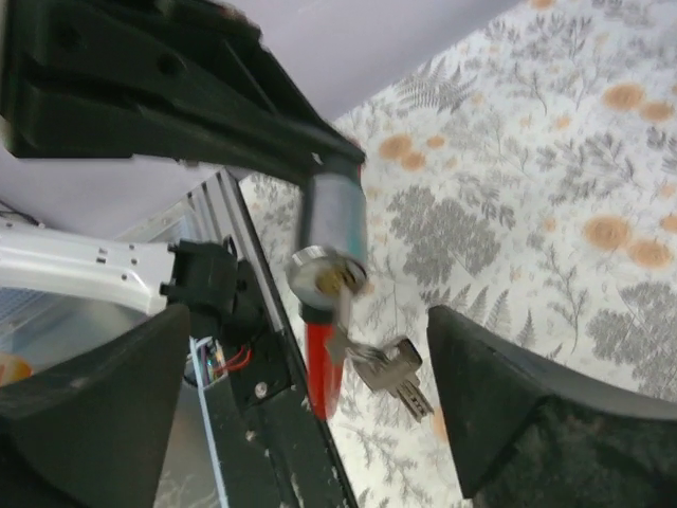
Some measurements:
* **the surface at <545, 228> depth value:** 48.9 centimeters.
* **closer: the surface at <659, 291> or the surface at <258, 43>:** The surface at <258, 43>.
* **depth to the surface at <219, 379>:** 54.3 centimeters.
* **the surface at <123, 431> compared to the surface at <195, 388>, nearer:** The surface at <123, 431>.
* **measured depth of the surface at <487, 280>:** 48.2 centimeters.
